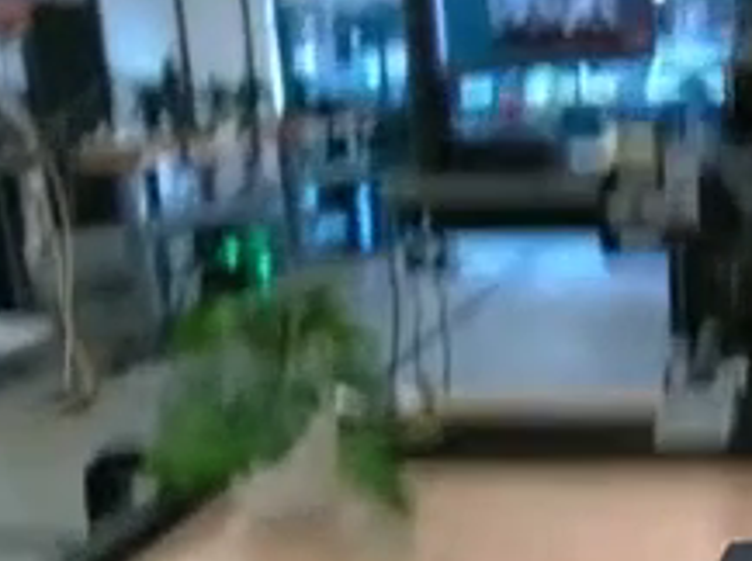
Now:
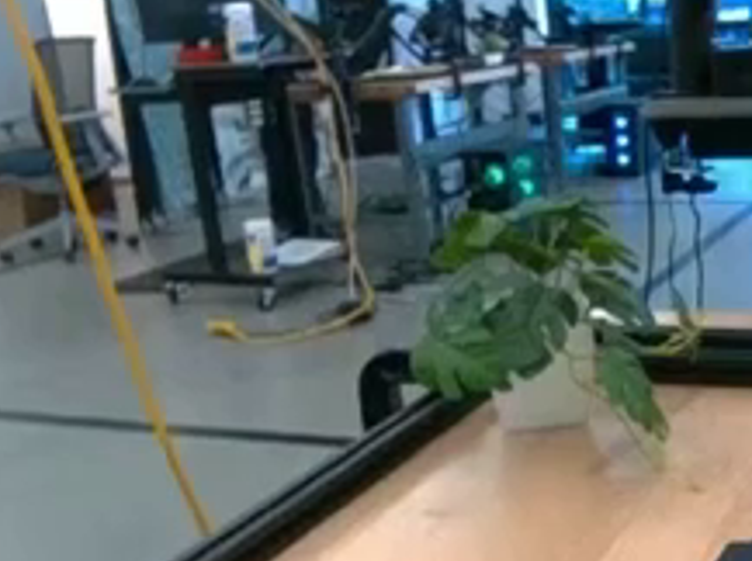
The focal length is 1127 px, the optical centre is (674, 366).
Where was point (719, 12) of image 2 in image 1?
[460, 92]
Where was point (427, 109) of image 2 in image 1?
[153, 183]
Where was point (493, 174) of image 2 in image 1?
[227, 252]
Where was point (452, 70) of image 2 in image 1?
[179, 144]
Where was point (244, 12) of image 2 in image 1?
out of view
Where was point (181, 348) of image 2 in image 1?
out of view
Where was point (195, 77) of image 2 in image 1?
out of view
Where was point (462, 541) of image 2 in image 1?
out of view
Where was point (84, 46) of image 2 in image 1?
out of view
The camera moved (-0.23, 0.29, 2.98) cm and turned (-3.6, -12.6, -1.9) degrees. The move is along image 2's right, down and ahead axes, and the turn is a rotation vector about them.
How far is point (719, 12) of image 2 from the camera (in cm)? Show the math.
Match in image 1: (460, 92)
Lens distortion: small
With the camera's turn undone = (460, 92) rotated by (3.6, 12.6, 1.9) degrees = (719, 18)
Disparity in y = 18 - 12 = 6 px, too small to triangulate
Depth: about 137.8 cm
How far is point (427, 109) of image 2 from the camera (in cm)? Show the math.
Match in image 1: (153, 183)
Lens distortion: small
With the camera's turn undone = (153, 183) rotated by (3.6, 12.6, 1.9) degrees = (433, 113)
Disparity in x = 433 - 427 = 6 px, too small to triangulate
Depth: about 456.6 cm
